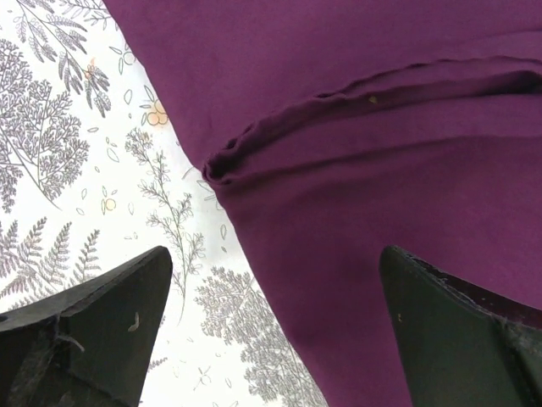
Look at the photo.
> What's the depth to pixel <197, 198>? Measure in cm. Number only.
23.5
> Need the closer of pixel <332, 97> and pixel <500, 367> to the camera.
pixel <500, 367>
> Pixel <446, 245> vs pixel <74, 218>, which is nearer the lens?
pixel <446, 245>
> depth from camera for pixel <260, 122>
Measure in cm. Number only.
15.0
